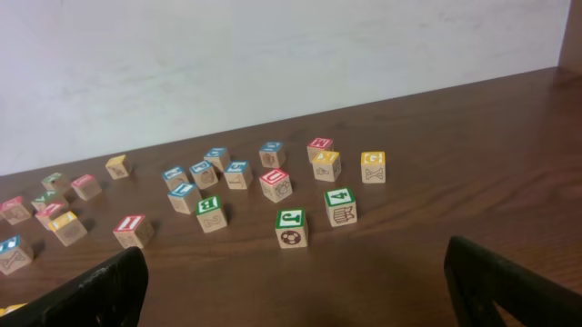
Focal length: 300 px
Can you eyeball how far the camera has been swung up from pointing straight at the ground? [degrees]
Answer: about 59°
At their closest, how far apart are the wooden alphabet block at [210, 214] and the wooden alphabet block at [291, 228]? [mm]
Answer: about 76 millimeters
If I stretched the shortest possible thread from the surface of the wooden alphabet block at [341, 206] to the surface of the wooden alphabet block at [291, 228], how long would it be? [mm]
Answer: about 24 millimeters
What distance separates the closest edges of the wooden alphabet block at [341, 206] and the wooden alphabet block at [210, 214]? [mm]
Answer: about 124 millimeters
